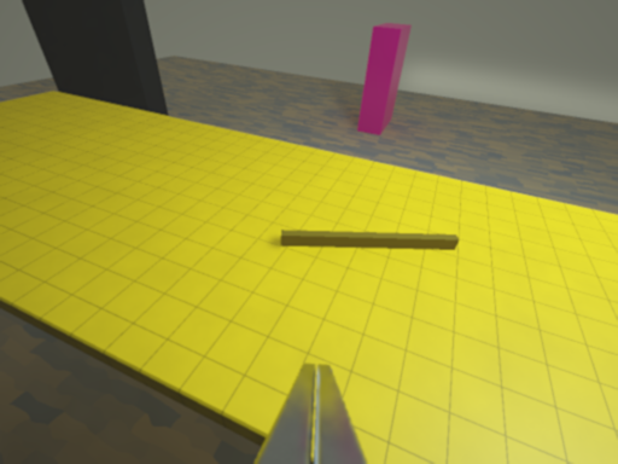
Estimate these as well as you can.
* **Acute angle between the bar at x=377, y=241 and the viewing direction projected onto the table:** 86 deg
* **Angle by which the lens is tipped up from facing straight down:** 52 deg
